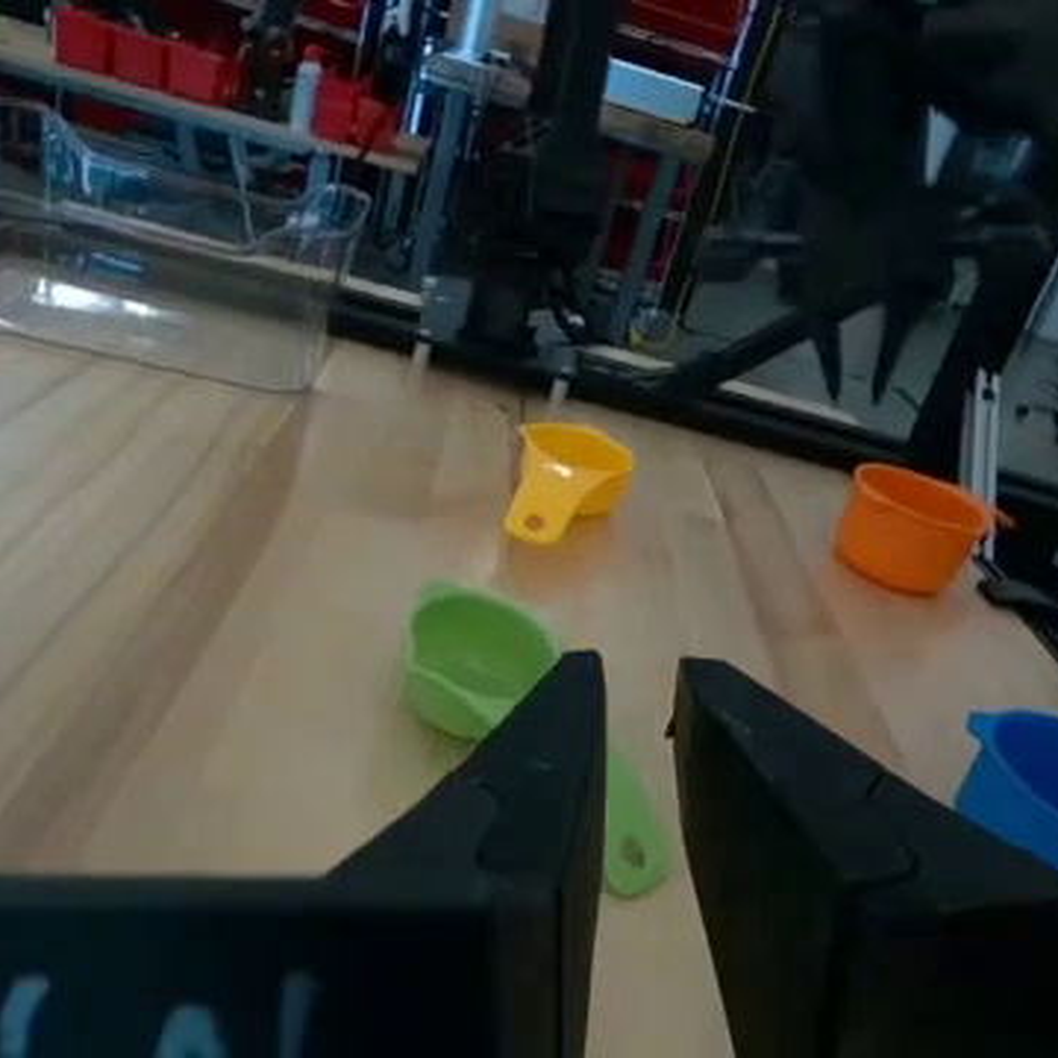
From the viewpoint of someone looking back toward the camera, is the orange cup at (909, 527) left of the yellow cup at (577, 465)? Yes
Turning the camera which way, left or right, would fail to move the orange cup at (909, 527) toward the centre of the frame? Left
